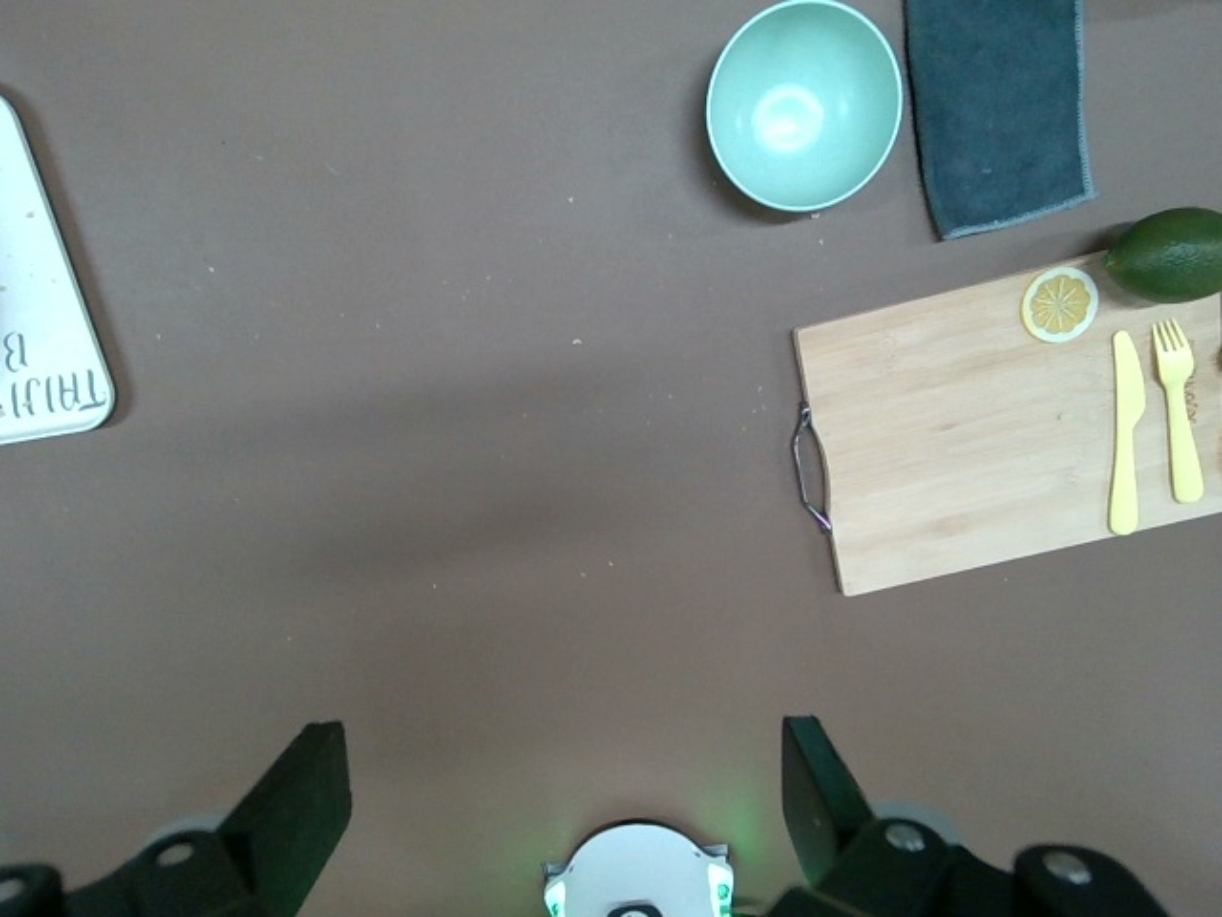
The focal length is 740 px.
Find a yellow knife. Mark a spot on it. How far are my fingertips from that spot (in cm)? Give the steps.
Where the fingertips would meet: at (566, 730), depth ≈ 16.4 cm
Yellow knife: at (1131, 383), depth ≈ 59.3 cm
Forward = object depth - fingertip depth = 59.3 - 16.4 = 42.9 cm
Right of the fingertips ≈ 42.9 cm
Down from the fingertips ≈ -12.3 cm
Distance = √(forward² + right² + down²) = √(42.9² + 42.9² + (-12.3)²) = 61.9 cm
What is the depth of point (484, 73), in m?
0.537
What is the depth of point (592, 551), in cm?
64.0
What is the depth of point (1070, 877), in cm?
9.2
